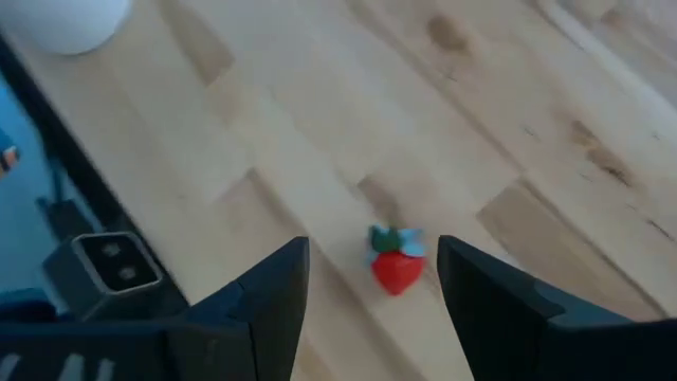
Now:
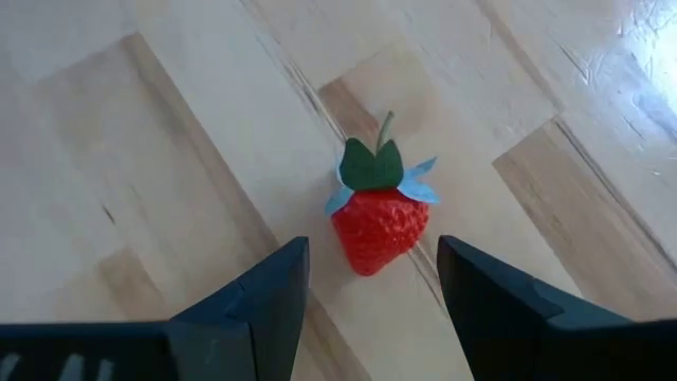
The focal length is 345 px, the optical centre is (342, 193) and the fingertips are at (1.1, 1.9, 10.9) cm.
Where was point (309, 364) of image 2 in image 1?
[369, 351]
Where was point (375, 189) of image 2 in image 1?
[390, 250]
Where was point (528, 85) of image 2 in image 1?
[496, 158]
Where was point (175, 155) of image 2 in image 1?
[281, 231]
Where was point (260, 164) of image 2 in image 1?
[329, 233]
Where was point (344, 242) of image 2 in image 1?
[378, 279]
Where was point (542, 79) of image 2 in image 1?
[507, 152]
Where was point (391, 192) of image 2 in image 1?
[399, 253]
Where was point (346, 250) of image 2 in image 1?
[380, 283]
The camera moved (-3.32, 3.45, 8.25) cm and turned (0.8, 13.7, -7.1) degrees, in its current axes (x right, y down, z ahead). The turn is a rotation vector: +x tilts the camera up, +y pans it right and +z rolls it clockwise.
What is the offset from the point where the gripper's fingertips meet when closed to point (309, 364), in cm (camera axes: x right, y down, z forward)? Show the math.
Match in image 1: (369, 351)
Lens distortion: small
Without the rotation = (369, 351) rotated by (-0.8, -13.7, 7.1) degrees = (265, 357)
Disparity in x = 265 − 309 = -44 px
Pixels from centre = 265 − 342 = -77 px
Depth = (focal length × move right − pixels from centre × move ahead) ÷ disparity = (345 × (-3.32) − (-77) × 8.25) ÷ (-44) = (-1145.4 − (-635.25)) ÷ (-44) = -510.15 ÷ (-44) = 11.6 cm
Right of the camera = (x − centre x) × depth ÷ focal length = (309 − 342) × 11.6 ÷ 345 = -1.1 cm
Down from the camera = (y − centre y) × depth ÷ focal length = (364 − 193) × 11.6 ÷ 345 = 5.7 cm
Offset = (right, down, depth) − fingertips = (-1.1, 5.7, 11.6) − (1.1, 1.9, 10.9) = (-2.2, 3.8, 0.7) cm
Between the fingers? no
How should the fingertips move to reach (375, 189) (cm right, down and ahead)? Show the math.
Match in image 1: (390, 250)
Lens distortion: small
Without the rotation = (390, 250) rotated by (-0.8, -13.7, 7.1) degrees = (300, 255)
Disparity in x = 300 − 375 = -75 px
Pixels from centre = 300 − 342 = -42 px
Depth = (focal length × move right − pixels from centre × move ahead) ÷ disparity = (345 × (-3.32) − (-42) × 8.25) ÷ (-75) = (-1145.4 − (-346.5)) ÷ (-75) = -798.9 ÷ (-75) = 10.7 cm
Right of the camera = (x − centre x) × depth ÷ focal length = (375 − 342) × 10.7 ÷ 345 = 1.0 cm
Down from the camera = (y − centre y) × depth ÷ focal length = (189 − 193) × 10.7 ÷ 345 = -0.1 cm
Offset = (right, down, depth) − fingertips = (1.0, -0.1, 10.7) − (1.1, 1.9, 10.9) = (-0.1, -2.0, -0.2) cm
Between the fingers? no
